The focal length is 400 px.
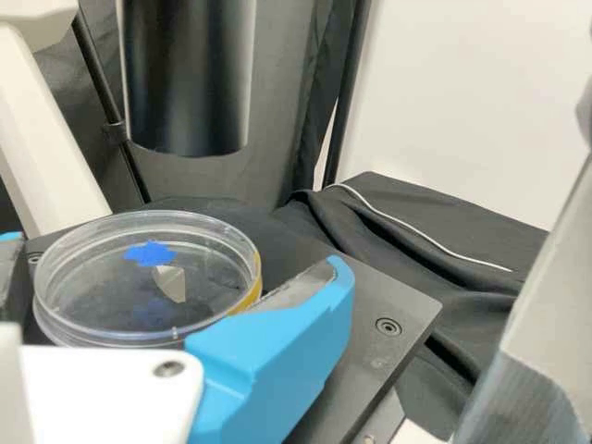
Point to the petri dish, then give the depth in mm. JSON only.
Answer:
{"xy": [103, 314], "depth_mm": 153}

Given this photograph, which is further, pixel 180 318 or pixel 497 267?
pixel 497 267

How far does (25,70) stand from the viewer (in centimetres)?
25.6

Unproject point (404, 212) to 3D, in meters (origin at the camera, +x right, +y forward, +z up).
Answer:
(0.190, 0.728, 0.017)

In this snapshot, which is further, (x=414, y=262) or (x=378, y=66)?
(x=378, y=66)

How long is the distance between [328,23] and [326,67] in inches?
3.28

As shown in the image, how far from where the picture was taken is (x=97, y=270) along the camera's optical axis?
0.580 ft

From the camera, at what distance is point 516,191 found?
2.587ft

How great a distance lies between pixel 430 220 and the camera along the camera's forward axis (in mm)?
714

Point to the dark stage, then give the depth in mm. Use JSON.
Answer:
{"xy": [394, 302], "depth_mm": 207}

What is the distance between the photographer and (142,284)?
171 millimetres

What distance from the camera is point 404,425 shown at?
157 millimetres

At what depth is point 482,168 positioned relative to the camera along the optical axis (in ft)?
2.67

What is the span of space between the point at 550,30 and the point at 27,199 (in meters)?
0.79

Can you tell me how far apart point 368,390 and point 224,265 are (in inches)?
3.28

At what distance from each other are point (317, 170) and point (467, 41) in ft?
1.35

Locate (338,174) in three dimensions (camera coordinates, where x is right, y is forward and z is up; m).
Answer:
(0.096, 1.002, 0.118)

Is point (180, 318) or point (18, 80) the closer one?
point (180, 318)

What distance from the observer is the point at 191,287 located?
0.566 feet
